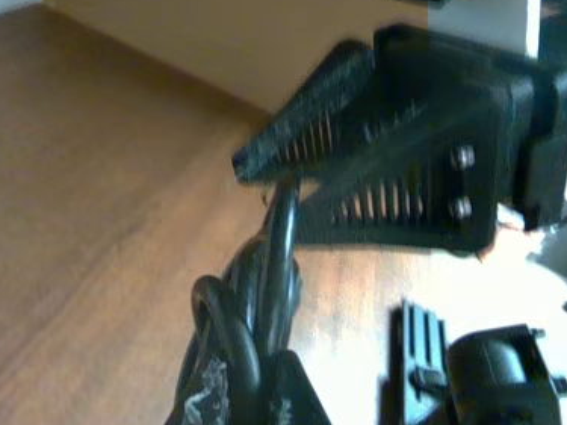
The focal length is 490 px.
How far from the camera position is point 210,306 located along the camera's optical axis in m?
0.099

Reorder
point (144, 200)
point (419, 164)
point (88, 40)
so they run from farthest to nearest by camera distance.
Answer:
point (88, 40), point (144, 200), point (419, 164)

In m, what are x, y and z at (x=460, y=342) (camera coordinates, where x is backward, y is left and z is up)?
(-0.398, -0.140, -0.103)

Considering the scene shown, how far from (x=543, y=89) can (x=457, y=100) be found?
2.9 cm

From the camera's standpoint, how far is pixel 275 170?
213 mm

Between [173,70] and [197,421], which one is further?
[173,70]

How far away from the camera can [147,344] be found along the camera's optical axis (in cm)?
44.5

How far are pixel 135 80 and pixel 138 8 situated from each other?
164mm

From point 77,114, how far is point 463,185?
620 millimetres

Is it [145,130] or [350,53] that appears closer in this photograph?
[350,53]

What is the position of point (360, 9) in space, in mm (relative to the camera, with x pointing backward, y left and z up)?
(-789, -123, 327)

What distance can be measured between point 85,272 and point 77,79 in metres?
0.392

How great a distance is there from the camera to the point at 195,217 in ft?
1.985

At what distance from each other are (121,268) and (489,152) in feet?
1.362

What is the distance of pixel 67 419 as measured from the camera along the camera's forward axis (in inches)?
14.49

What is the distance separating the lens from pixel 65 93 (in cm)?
69.7

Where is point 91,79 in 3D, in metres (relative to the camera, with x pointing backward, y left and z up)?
(-0.753, 0.303, 0.210)

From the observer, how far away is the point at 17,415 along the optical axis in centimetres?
35.6

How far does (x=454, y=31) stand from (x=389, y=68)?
2.9 cm

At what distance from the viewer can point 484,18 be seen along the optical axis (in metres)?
0.184

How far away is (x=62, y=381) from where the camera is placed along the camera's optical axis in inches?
15.28

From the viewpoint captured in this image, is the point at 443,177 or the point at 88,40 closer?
the point at 443,177

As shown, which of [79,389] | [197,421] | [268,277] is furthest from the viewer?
[79,389]
